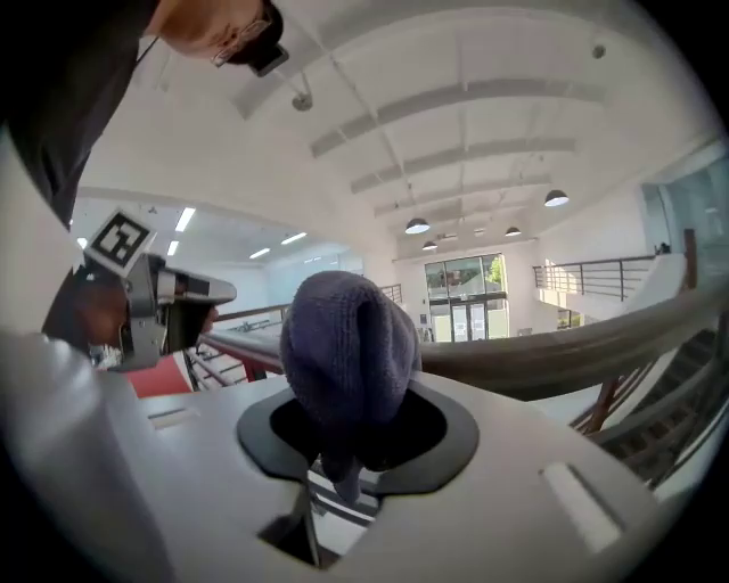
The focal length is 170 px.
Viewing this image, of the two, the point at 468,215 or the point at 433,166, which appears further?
the point at 468,215

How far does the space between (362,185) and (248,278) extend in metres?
5.056

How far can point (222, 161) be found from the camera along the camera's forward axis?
45.02 inches

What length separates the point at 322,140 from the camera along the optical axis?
79.76 inches

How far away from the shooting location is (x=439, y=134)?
1.990 metres

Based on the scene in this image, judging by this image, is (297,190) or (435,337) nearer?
(297,190)

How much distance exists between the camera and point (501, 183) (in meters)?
2.836

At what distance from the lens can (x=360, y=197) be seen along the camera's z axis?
3703 millimetres

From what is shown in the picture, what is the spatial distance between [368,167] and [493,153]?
2239 millimetres

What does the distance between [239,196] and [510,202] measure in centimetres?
584.7

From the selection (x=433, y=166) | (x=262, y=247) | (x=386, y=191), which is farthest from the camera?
(x=262, y=247)

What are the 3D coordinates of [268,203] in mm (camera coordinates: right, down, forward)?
(-1038, -918, 1642)

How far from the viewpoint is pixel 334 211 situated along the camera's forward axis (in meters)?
2.812

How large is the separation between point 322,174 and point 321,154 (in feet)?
1.199

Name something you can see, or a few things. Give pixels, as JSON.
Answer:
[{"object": "dark blue-grey knitted cloth", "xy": [347, 342]}]

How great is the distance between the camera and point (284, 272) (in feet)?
18.557

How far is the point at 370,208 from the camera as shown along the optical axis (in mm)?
4216

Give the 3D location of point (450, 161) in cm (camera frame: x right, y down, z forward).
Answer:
(151.7, -217.8, 239.6)
